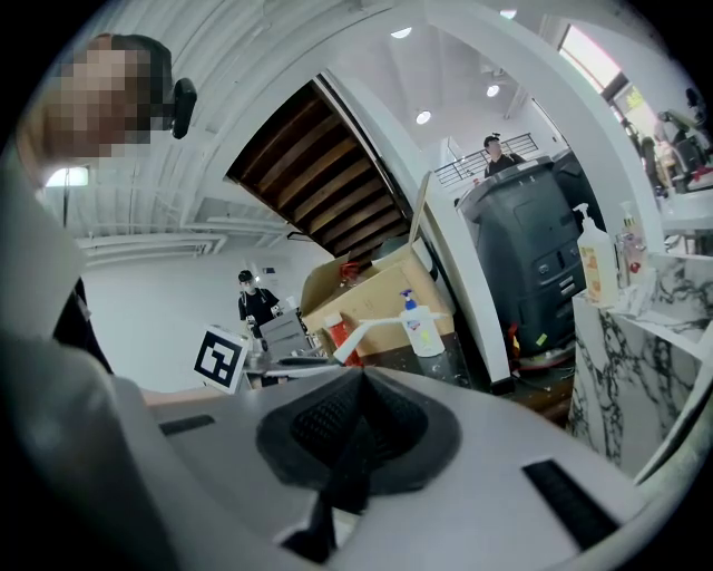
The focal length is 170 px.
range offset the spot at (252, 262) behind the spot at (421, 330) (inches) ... 89
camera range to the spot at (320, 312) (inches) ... 26
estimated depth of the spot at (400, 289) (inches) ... 20
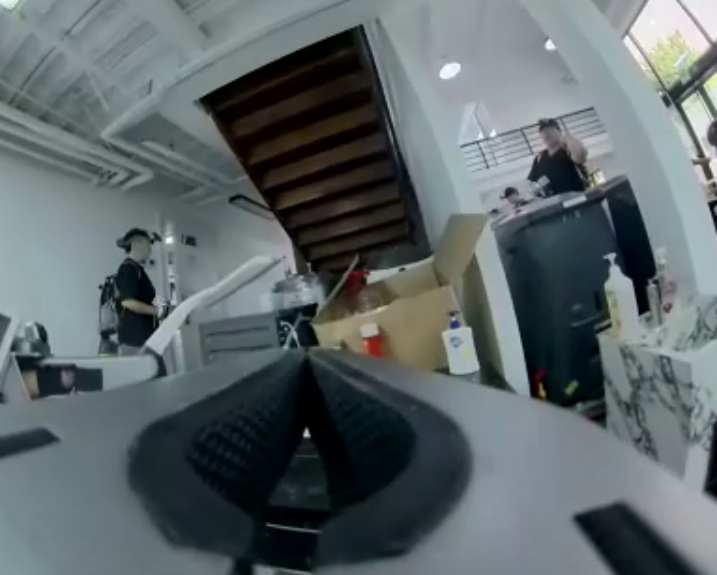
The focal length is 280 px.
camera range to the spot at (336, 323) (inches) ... 42
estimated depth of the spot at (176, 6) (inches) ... 33
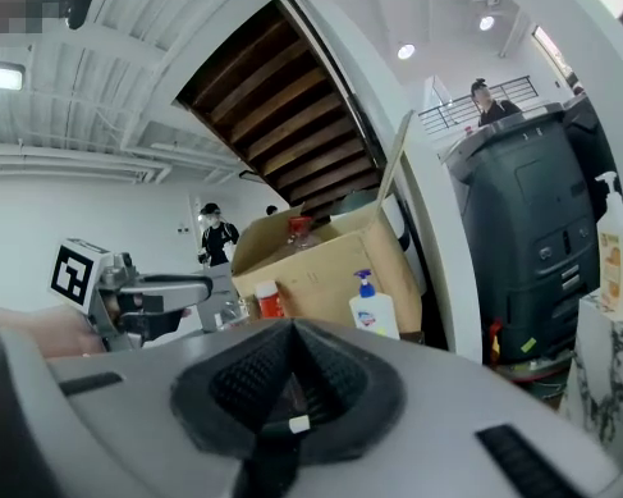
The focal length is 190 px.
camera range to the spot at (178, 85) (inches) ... 39
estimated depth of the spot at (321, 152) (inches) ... 80
